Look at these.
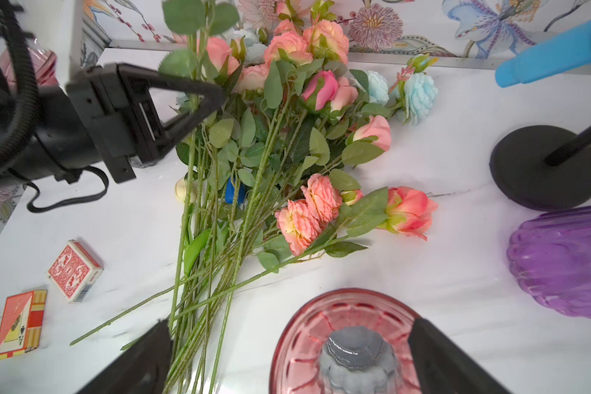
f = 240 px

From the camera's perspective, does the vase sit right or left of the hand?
right
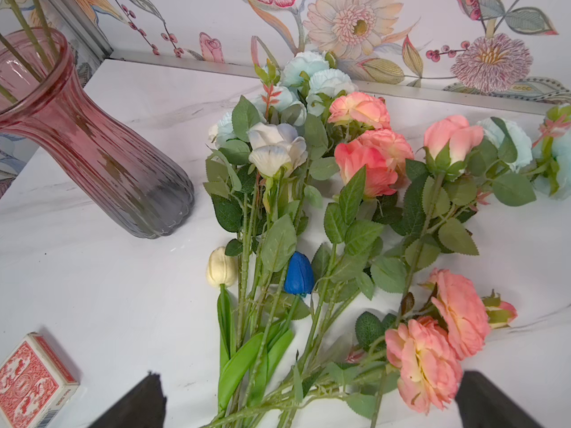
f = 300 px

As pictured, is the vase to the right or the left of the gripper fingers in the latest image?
left
